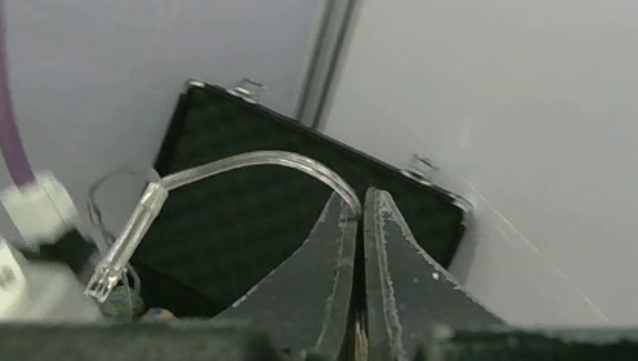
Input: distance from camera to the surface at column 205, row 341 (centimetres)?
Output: About 3.5 centimeters.
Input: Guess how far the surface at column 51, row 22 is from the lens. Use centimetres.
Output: About 59.7 centimeters.
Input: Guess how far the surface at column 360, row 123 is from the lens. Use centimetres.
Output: About 72.7 centimeters.
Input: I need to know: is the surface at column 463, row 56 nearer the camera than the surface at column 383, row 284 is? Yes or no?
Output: No.
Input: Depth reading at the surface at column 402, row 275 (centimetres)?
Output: About 9.4 centimeters.
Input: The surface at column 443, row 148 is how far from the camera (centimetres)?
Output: About 62.2 centimeters.
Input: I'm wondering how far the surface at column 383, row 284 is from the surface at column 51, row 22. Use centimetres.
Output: About 58.3 centimeters.
